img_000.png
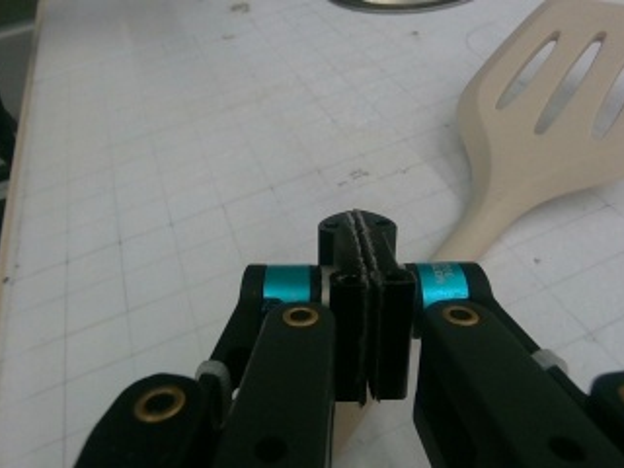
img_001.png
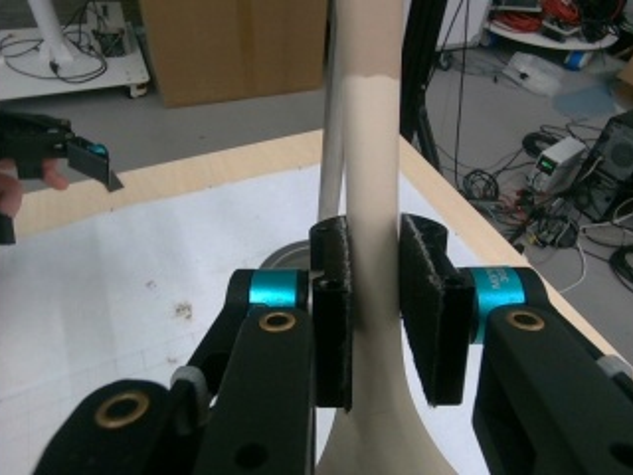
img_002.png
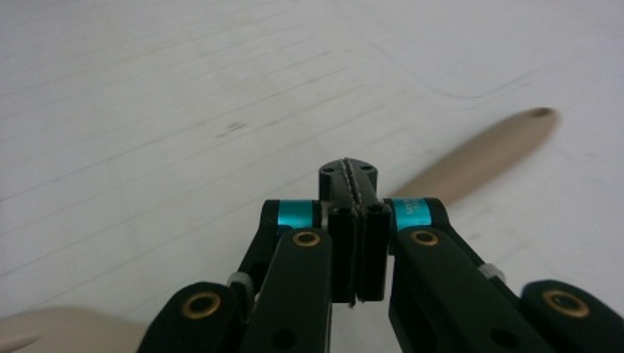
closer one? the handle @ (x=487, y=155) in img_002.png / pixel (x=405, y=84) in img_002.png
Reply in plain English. Between pixel (x=405, y=84) in img_002.png and the handle @ (x=487, y=155) in img_002.png, the nearer to the camera turns out to be the handle @ (x=487, y=155) in img_002.png.
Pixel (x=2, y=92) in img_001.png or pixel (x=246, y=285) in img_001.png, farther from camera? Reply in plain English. Of pixel (x=2, y=92) in img_001.png and pixel (x=246, y=285) in img_001.png, the more distant from the viewpoint is pixel (x=2, y=92) in img_001.png.
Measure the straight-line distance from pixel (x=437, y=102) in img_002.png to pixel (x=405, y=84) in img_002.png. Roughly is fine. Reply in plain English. The distance from pixel (x=437, y=102) in img_002.png to pixel (x=405, y=84) in img_002.png is 1in.
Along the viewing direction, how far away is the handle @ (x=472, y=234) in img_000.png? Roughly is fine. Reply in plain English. The camera depth at the handle @ (x=472, y=234) in img_000.png is 6in.
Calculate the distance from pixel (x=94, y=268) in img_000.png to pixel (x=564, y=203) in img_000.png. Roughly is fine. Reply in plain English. The estimated distance from pixel (x=564, y=203) in img_000.png to pixel (x=94, y=268) in img_000.png is 8in.
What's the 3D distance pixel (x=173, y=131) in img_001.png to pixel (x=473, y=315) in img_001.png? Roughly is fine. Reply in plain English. The 3D distance between pixel (x=173, y=131) in img_001.png and pixel (x=473, y=315) in img_001.png comes to 72in.
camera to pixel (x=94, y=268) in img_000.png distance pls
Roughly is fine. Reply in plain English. Pixel (x=94, y=268) in img_000.png lies at roughly 7in from the camera.
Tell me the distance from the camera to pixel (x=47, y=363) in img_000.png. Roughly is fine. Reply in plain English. From the lens, pixel (x=47, y=363) in img_000.png is about 6in away.
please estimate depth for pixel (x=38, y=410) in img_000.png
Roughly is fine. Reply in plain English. In camera coordinates, pixel (x=38, y=410) in img_000.png has a depth of 6in.
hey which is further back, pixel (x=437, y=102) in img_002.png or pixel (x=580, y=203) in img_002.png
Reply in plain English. Between pixel (x=437, y=102) in img_002.png and pixel (x=580, y=203) in img_002.png, the more distant from the lens is pixel (x=437, y=102) in img_002.png.
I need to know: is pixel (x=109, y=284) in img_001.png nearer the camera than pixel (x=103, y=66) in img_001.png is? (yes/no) Yes
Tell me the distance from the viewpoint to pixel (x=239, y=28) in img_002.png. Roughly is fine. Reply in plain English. The z-distance from the camera to pixel (x=239, y=28) in img_002.png is 9in.
